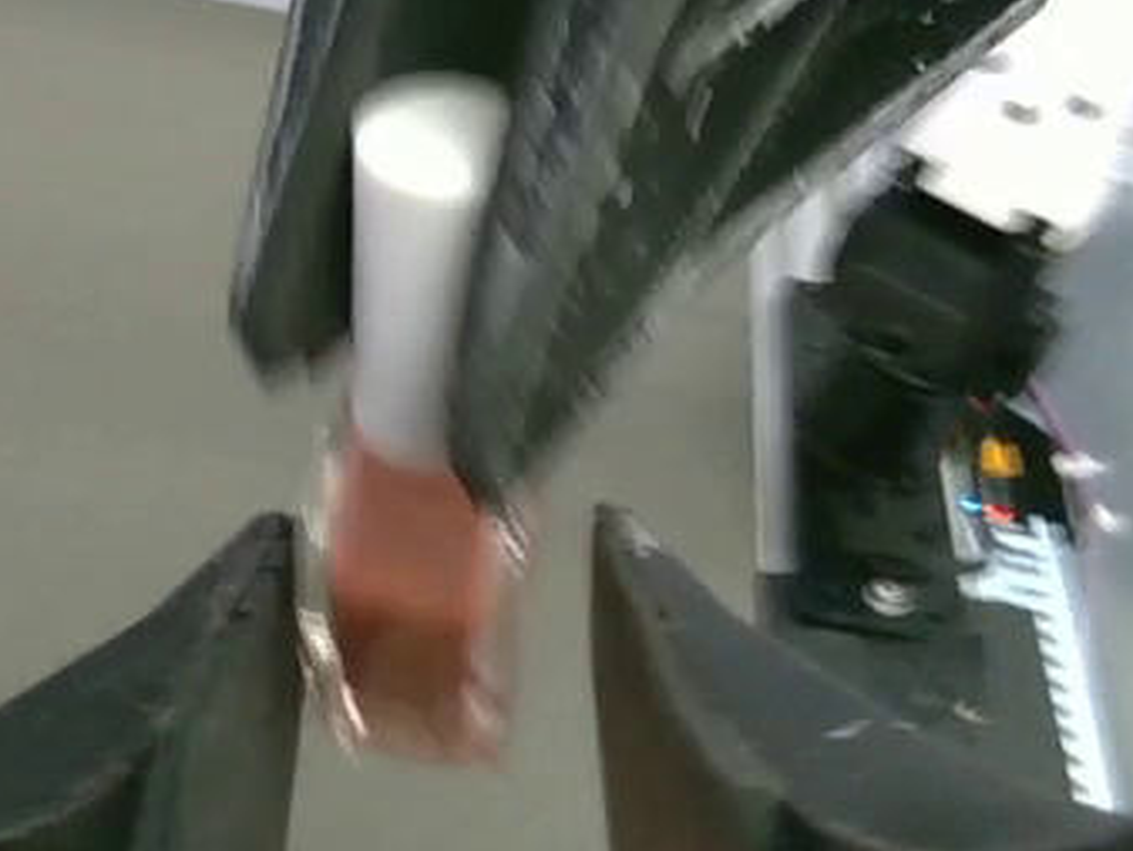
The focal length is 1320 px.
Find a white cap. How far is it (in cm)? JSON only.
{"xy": [428, 132], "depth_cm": 10.1}
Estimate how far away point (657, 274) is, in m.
0.111
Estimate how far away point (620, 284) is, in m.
0.105
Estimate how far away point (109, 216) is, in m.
0.627
